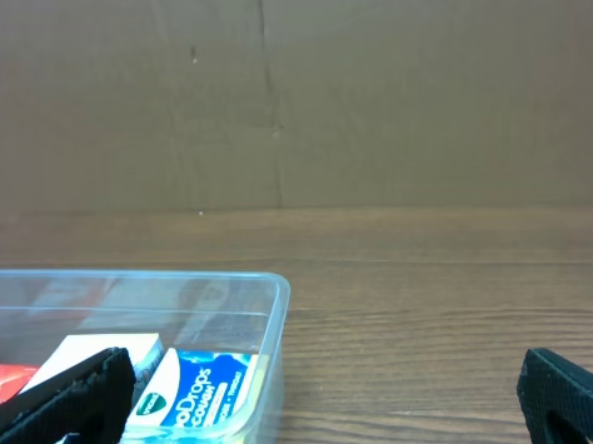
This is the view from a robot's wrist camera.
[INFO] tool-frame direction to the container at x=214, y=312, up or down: Down.
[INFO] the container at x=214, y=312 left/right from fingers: 8.2 centimeters to the left.
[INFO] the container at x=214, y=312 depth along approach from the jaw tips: 17.9 centimeters.
